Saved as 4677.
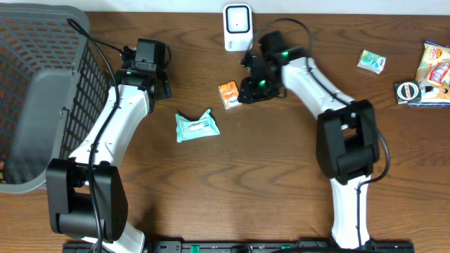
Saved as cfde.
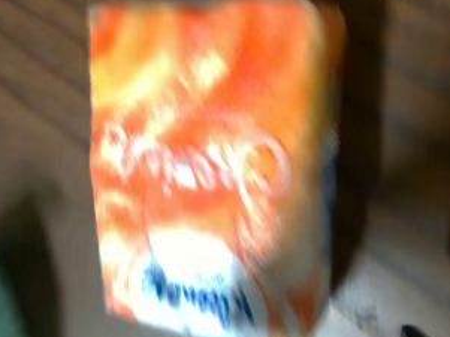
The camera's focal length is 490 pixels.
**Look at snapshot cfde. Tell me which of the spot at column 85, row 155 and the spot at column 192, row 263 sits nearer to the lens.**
The spot at column 192, row 263.

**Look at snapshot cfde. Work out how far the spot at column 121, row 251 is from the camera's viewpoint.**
117 mm.

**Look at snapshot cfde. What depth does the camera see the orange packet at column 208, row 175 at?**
102 mm.

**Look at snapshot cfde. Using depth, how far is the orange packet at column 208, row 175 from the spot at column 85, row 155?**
67 mm.

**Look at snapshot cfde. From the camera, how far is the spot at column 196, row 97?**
102 mm.

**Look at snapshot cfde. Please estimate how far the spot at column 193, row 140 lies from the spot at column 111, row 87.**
25 mm.

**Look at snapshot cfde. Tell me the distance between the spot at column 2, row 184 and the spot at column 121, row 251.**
86 mm.

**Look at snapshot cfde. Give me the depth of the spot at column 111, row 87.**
114 mm.

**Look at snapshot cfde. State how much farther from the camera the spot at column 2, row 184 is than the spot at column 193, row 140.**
78 mm.

